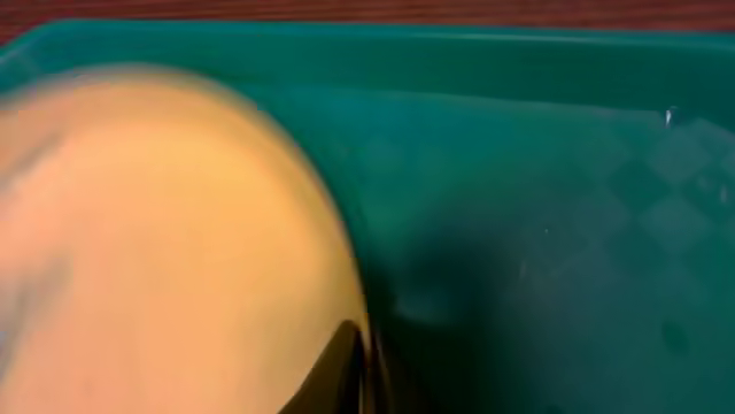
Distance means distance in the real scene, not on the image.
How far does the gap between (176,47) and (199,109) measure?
2.3cm

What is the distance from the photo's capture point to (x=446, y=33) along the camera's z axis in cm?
10.7

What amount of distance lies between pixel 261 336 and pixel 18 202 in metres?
0.111

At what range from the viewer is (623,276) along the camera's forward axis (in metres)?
0.093

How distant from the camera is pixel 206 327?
0.112 metres

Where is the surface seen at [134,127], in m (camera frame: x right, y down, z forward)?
(-0.085, -0.029, 0.137)

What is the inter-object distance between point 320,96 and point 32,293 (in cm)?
12.1

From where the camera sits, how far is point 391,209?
112 mm

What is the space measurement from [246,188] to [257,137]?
0.019 metres

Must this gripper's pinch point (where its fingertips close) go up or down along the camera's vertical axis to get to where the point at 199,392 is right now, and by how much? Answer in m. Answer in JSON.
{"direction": "down", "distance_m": 0.019}

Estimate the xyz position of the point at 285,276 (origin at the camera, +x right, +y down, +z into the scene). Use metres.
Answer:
(-0.024, 0.021, 0.112)

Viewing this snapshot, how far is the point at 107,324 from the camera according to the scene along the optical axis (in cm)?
11.9

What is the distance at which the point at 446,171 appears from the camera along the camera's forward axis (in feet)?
0.359

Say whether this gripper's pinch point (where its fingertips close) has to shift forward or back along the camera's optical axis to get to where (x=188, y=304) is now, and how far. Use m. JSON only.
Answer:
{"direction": "forward", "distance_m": 0.021}

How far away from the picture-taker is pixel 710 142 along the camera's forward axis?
0.316ft

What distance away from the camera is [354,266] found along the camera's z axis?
11.0 centimetres

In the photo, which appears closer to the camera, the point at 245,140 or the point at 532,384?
the point at 532,384

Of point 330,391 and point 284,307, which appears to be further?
point 284,307

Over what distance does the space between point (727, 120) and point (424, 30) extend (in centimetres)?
8.3

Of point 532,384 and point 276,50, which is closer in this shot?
point 532,384

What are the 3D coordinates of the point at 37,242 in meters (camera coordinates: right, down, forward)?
(-0.117, 0.013, 0.133)

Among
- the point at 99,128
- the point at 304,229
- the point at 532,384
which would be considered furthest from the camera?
the point at 99,128

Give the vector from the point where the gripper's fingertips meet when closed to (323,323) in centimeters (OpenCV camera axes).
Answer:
(-1.1, -0.1, 1.1)

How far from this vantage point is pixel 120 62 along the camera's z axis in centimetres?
14.4

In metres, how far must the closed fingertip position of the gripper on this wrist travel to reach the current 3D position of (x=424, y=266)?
0.027

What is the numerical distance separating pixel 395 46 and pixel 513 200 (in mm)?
58

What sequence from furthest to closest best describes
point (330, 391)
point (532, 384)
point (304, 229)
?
1. point (304, 229)
2. point (532, 384)
3. point (330, 391)
